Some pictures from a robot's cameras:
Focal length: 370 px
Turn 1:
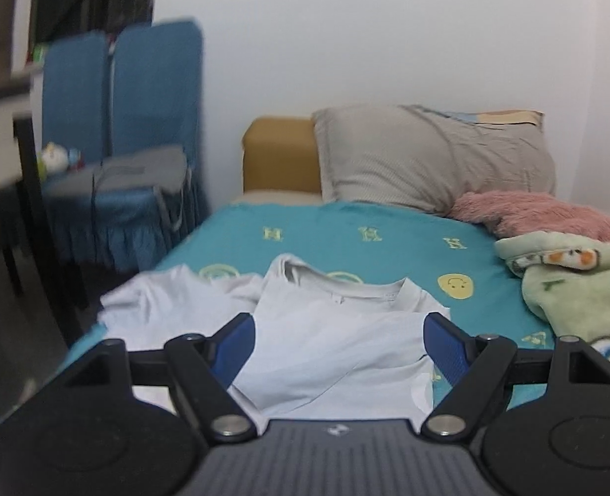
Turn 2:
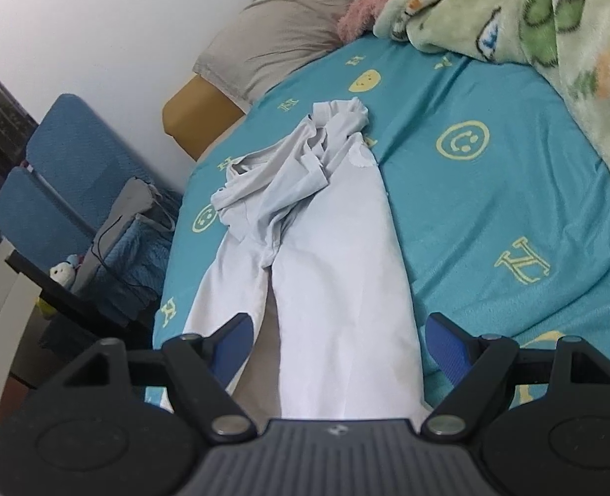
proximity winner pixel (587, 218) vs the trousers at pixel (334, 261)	pixel (587, 218)
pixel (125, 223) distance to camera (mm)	1051
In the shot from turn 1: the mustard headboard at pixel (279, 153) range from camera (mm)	1016
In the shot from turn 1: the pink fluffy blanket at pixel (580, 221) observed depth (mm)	546
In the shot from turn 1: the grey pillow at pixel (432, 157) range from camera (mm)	865
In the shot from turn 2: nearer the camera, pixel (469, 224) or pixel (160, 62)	pixel (469, 224)
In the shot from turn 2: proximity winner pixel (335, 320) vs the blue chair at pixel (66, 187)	pixel (335, 320)
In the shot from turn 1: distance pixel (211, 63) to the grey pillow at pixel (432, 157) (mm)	783
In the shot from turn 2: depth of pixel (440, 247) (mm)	316
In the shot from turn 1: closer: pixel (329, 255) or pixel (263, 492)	pixel (263, 492)
